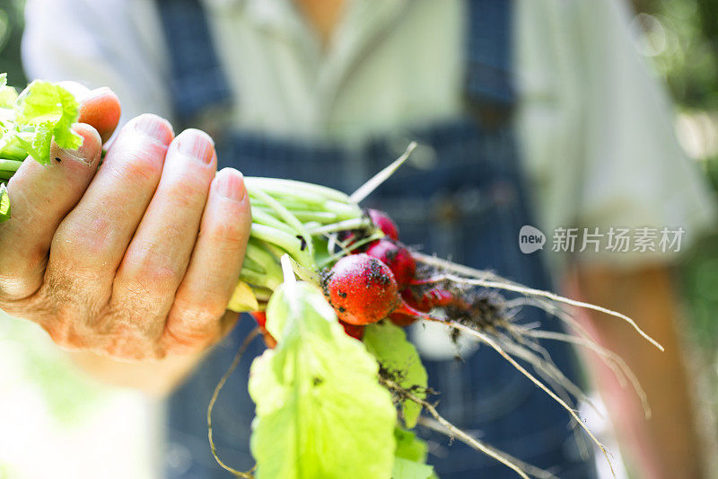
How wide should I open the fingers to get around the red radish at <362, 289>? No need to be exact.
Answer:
30 mm
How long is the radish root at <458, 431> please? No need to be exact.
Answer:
84 mm
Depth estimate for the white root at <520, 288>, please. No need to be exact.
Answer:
342 mm
